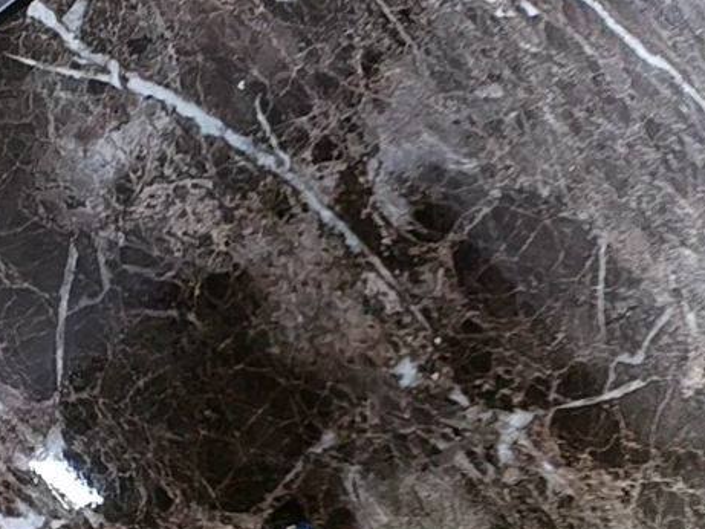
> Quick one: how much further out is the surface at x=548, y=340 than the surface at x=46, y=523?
About 49 millimeters.
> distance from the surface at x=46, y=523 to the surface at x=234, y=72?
About 154 millimeters.
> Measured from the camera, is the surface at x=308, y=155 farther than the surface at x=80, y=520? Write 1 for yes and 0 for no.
1
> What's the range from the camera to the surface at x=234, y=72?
About 163 millimeters.
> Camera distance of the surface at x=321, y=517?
About 143 millimeters.
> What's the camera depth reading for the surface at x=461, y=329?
About 165 millimeters.
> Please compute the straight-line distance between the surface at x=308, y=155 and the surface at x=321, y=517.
About 112 millimeters.
